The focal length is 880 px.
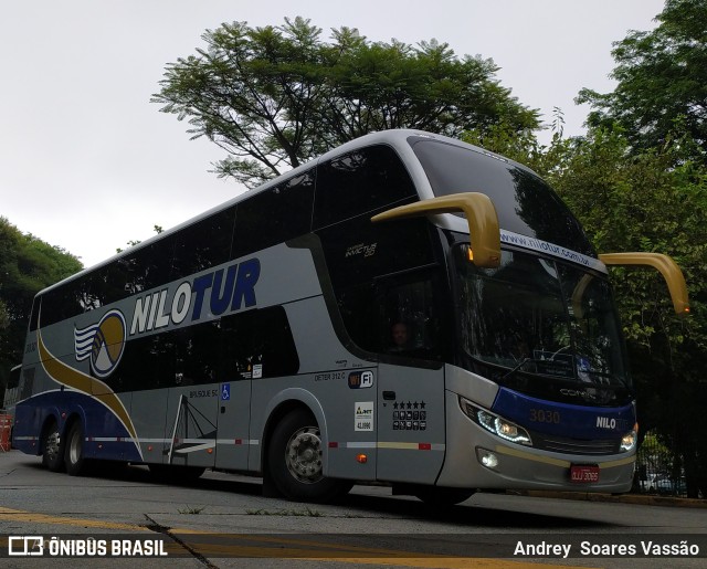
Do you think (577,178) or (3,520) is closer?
(3,520)

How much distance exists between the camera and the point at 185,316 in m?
13.1

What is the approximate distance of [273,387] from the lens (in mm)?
10711

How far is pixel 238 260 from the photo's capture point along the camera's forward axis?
39.2 ft

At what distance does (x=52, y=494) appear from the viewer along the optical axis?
10172 millimetres

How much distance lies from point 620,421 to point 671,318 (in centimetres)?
593

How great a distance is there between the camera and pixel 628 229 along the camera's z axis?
585 inches

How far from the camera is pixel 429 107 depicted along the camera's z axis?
24578mm

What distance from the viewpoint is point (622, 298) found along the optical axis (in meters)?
14.4

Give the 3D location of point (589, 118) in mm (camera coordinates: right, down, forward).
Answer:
(7325, -5146, 27469)

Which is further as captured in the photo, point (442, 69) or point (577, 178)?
point (442, 69)

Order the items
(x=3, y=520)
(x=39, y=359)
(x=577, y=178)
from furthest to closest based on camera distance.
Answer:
1. (x=39, y=359)
2. (x=577, y=178)
3. (x=3, y=520)

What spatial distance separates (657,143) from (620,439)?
1754 cm

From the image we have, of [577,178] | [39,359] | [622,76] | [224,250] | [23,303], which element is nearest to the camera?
[224,250]

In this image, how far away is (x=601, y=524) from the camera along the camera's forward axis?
9430 mm

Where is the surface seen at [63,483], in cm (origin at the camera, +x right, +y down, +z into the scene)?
(-440, 301, 1341)

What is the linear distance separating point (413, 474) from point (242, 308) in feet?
13.3

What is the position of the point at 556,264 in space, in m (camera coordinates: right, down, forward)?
(2.11, -0.21, 9.20)

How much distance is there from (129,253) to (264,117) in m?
11.1

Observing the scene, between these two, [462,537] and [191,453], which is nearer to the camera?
[462,537]

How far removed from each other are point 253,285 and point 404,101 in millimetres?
14203

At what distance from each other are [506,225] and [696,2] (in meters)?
21.1

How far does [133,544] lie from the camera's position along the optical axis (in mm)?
5730
